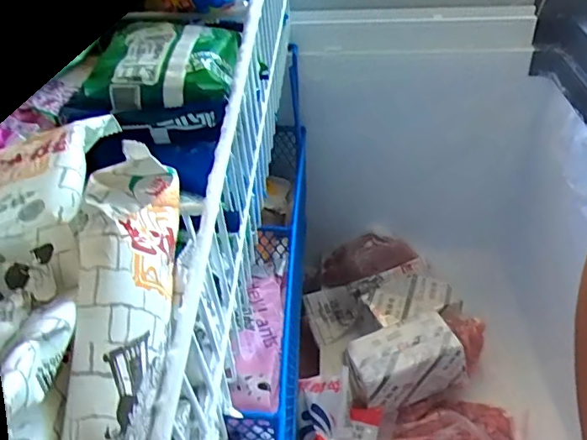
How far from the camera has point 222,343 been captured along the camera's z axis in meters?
0.308

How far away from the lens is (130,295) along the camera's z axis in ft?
0.628

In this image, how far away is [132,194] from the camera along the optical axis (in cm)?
20.9

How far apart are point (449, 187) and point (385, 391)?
32.0 cm

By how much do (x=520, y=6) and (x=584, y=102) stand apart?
0.146m

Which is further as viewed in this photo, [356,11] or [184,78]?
[356,11]

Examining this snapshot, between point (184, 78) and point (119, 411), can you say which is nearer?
point (119, 411)

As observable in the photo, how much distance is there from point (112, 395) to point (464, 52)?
0.591 m

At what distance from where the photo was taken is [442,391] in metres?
0.618

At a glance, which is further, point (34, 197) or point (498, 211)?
point (498, 211)

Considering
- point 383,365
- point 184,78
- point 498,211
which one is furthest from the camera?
point 498,211

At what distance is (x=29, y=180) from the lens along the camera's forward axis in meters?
0.226

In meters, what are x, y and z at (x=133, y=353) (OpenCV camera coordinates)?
(-0.057, 0.047, 0.185)

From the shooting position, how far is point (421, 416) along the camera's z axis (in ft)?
1.919

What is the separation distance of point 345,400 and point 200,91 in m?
0.375

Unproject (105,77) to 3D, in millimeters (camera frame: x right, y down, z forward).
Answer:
(-118, -89, 328)

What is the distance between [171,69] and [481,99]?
0.476m

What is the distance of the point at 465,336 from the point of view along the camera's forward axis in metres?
0.637

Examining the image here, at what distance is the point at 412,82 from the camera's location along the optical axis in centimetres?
67.7

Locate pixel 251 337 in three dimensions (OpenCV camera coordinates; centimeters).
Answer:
(-3.8, 10.6, 47.2)

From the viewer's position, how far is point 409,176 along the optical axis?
773 mm

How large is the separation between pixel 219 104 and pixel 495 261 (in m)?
0.525

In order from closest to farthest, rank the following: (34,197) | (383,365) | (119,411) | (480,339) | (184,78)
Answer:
(119,411)
(34,197)
(184,78)
(383,365)
(480,339)
